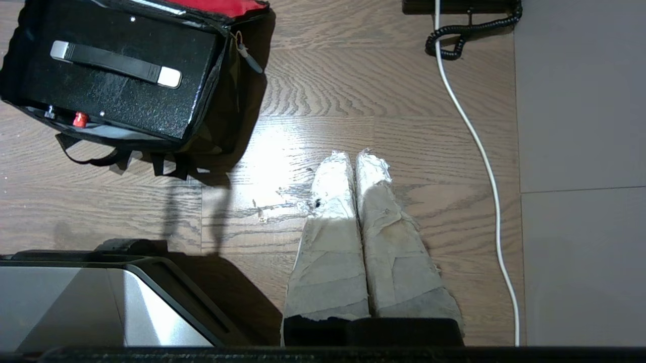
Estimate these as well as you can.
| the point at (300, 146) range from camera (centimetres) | 61.1 |
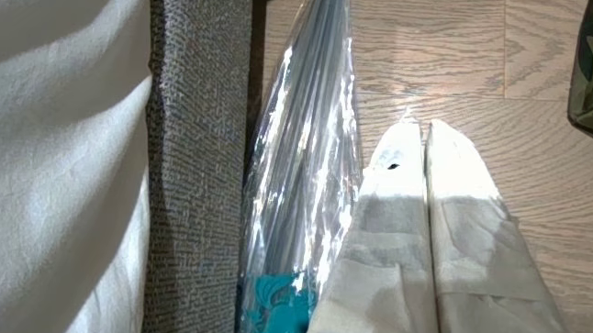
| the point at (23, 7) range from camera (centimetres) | 21.3 |
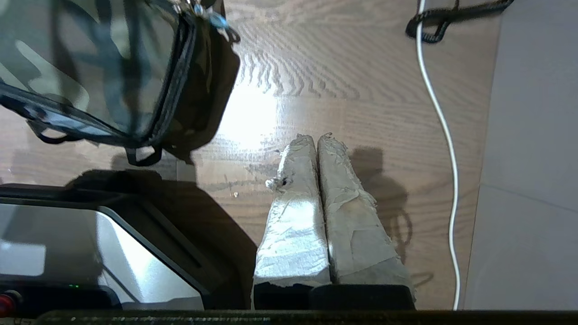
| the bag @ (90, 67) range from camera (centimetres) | 38.2 |
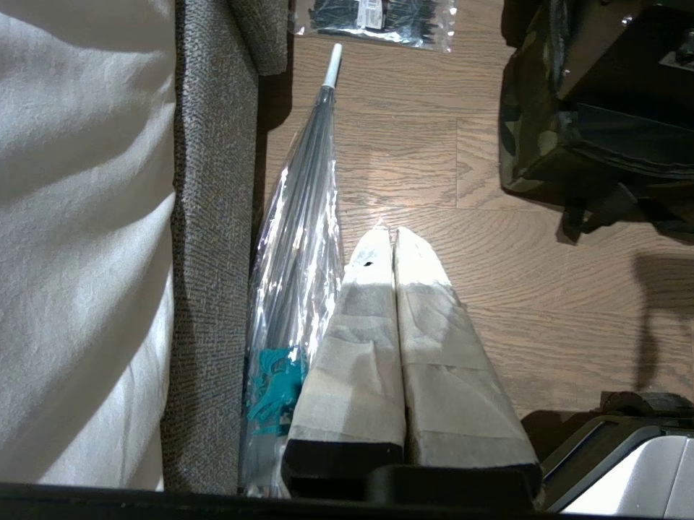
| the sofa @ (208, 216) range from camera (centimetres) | 36.9 |
